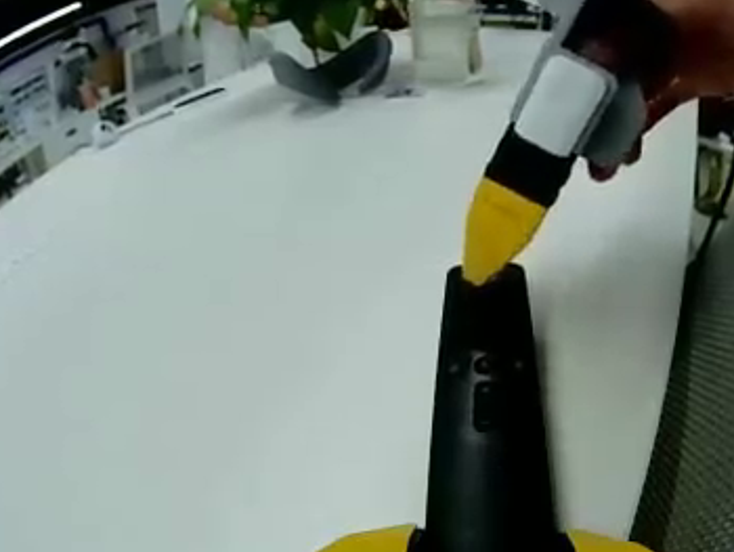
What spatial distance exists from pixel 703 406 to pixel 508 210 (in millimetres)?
110

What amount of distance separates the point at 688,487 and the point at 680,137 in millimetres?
398

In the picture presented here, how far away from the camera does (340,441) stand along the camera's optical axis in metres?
0.16

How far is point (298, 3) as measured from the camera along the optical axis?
560mm

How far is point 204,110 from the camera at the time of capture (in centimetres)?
75.1

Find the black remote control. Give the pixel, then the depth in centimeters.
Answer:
[489, 441], 12.7 centimeters

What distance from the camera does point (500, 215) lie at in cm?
15.7

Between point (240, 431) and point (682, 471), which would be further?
point (240, 431)

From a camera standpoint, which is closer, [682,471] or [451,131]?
[682,471]

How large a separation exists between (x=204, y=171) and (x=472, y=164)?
28.3cm

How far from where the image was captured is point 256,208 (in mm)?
340

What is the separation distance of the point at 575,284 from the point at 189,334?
20.8 centimetres

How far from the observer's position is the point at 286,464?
157mm

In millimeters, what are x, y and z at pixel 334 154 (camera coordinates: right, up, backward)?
(-35, 113, -408)

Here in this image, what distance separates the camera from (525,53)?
803 mm

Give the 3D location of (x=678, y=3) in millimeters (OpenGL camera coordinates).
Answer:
(101, 104, -109)

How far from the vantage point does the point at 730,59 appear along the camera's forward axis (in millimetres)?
115

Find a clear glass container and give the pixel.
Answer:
[441,38]

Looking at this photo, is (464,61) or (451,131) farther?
(464,61)

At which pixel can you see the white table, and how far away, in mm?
[158, 338], 234 mm
